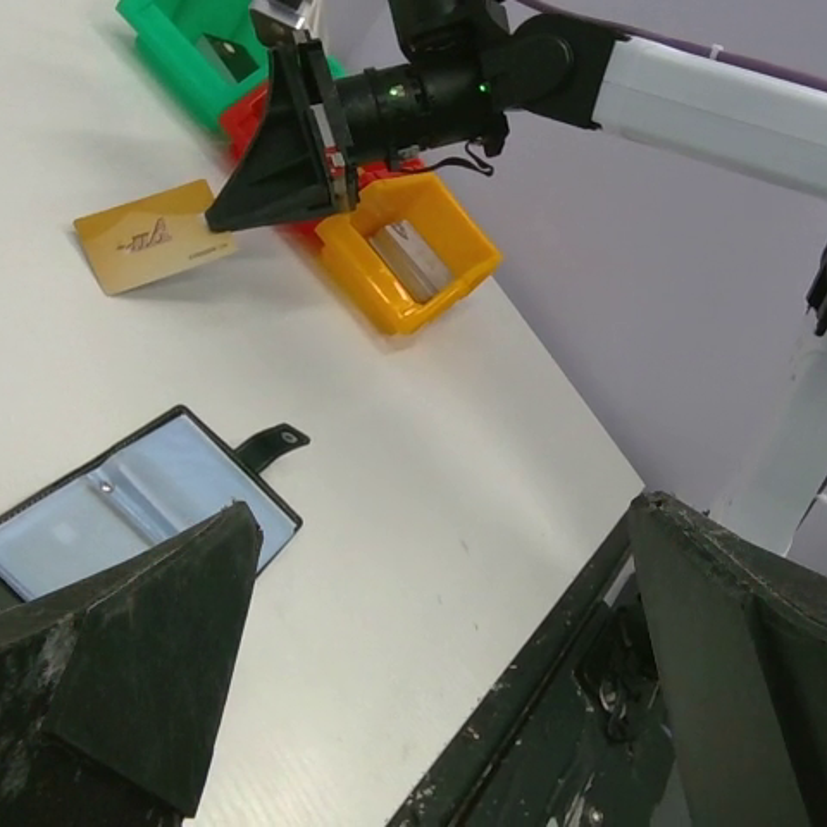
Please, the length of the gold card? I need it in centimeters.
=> 7.3
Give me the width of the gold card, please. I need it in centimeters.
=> 5.1
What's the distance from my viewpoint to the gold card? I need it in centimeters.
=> 42.3
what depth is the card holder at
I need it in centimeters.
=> 36.8
